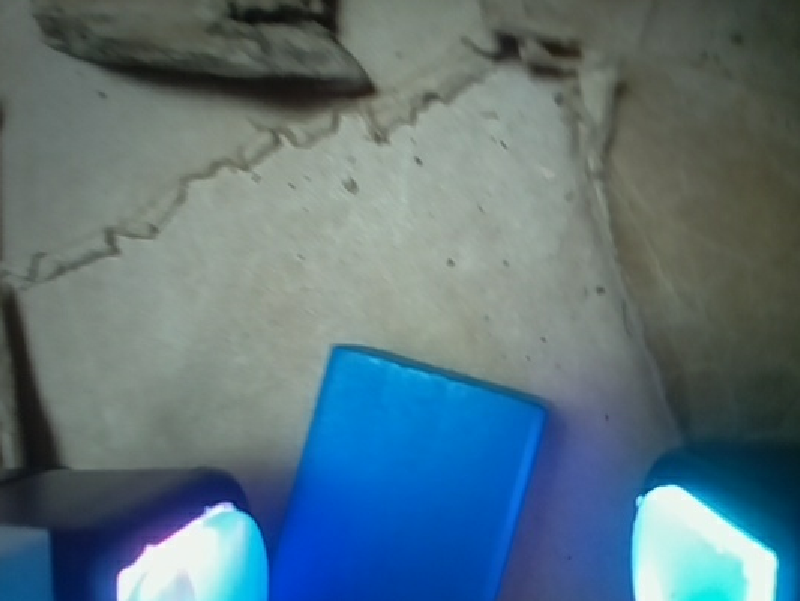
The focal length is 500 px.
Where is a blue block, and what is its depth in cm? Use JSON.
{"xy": [404, 516], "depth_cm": 6.6}
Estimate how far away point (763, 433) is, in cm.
6.6
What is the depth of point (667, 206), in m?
0.069
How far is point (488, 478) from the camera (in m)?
0.064
